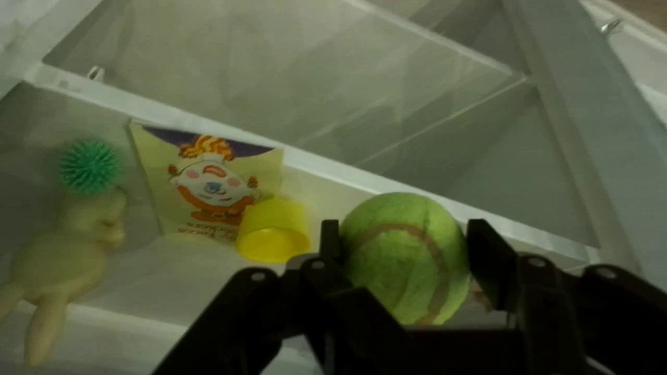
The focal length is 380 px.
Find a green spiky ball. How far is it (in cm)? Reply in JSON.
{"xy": [89, 167], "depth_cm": 25.9}
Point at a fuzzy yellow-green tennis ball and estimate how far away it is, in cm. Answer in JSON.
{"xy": [402, 235], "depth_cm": 14.7}
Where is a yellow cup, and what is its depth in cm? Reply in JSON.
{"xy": [272, 238], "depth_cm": 29.0}
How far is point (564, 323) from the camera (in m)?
0.088
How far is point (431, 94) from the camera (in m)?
0.555
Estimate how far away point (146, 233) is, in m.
0.364
